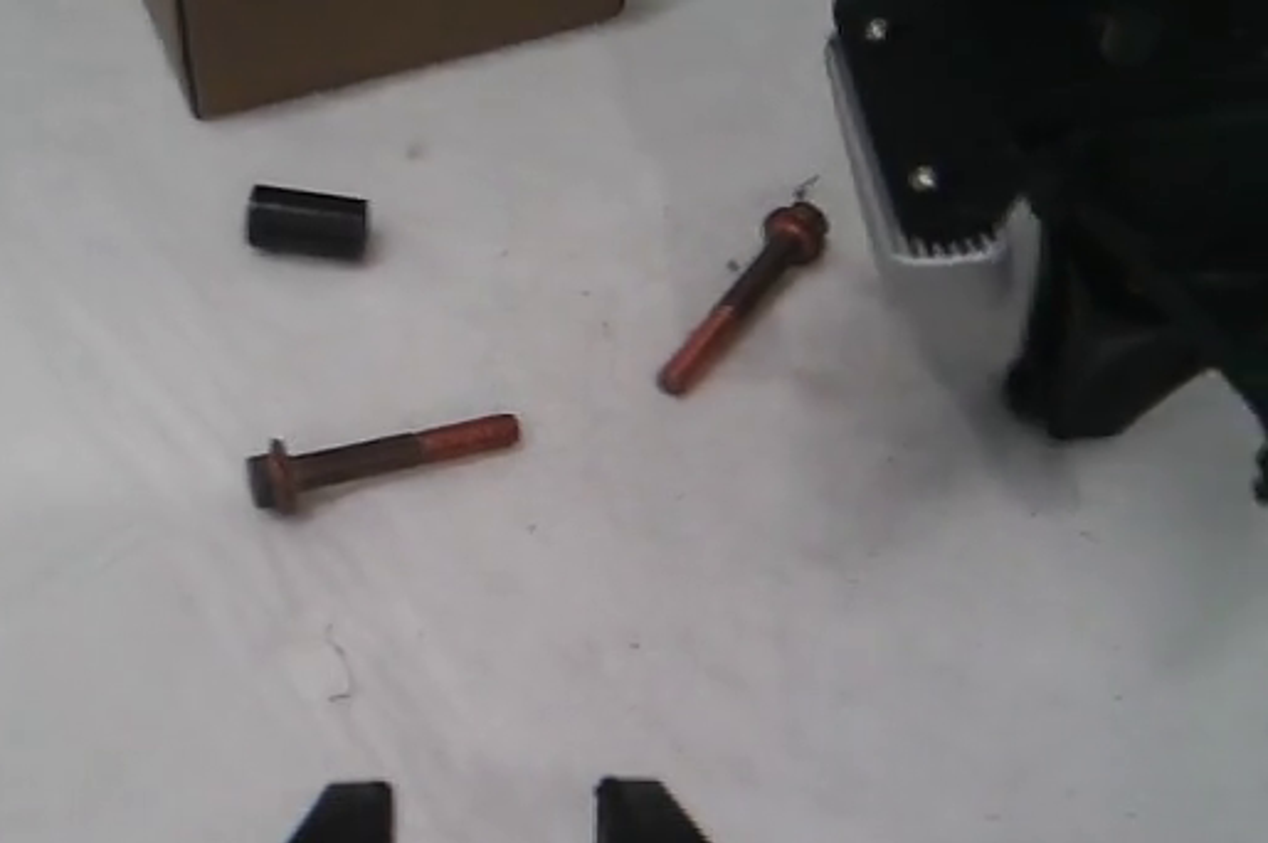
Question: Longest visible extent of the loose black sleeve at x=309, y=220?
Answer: 1.3 inches

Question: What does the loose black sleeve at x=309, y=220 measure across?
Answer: 0.7 inches

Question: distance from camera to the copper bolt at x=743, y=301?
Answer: 13.9 inches

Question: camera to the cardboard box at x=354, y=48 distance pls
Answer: 14.9 inches

